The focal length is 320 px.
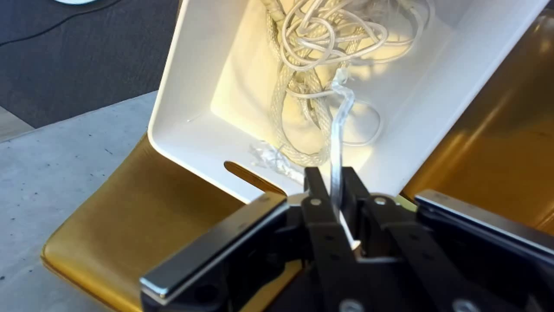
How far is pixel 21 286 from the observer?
441mm

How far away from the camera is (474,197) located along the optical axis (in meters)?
0.491

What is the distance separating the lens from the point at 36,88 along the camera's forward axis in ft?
4.723

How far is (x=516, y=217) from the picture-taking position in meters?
0.487

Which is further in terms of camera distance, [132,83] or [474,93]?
[132,83]

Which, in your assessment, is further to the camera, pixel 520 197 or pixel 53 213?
pixel 53 213

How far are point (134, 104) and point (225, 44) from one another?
0.600m

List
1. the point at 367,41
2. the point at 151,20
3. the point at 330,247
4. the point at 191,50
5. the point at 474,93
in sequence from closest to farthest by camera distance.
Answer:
1. the point at 330,247
2. the point at 474,93
3. the point at 191,50
4. the point at 367,41
5. the point at 151,20

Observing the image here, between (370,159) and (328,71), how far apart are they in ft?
0.485

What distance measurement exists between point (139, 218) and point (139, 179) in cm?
6.8

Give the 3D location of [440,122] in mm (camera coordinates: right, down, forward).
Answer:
(159, -32, 308)

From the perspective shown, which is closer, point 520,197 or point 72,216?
point 72,216

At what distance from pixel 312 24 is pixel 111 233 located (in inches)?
14.94

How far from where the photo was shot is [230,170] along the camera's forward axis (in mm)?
455

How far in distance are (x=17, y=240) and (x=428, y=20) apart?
66.8 cm

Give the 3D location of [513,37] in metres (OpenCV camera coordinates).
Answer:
(0.192, -0.097, 0.258)

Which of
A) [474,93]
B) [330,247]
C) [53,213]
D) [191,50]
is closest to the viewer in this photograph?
[330,247]

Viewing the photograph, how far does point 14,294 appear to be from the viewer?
1.407 feet

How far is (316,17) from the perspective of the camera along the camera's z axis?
0.439m

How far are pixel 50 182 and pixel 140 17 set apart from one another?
89.3 centimetres

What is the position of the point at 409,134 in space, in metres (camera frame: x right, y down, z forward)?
(0.163, -0.026, 0.389)

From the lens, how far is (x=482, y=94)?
0.434 meters

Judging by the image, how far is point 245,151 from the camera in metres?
0.505
